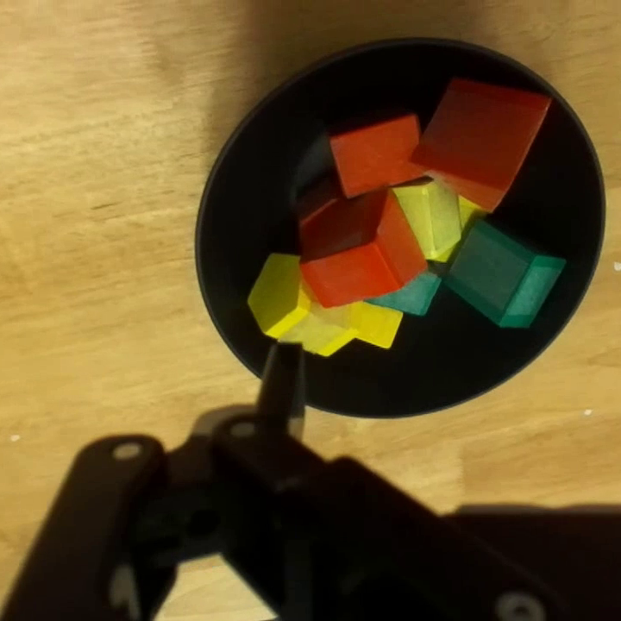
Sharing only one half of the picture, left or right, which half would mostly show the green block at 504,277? Right
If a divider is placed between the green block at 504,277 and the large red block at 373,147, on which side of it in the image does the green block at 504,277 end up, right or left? Right
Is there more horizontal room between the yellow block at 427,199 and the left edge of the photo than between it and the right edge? Yes
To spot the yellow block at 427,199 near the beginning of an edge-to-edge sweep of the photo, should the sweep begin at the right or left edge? Right
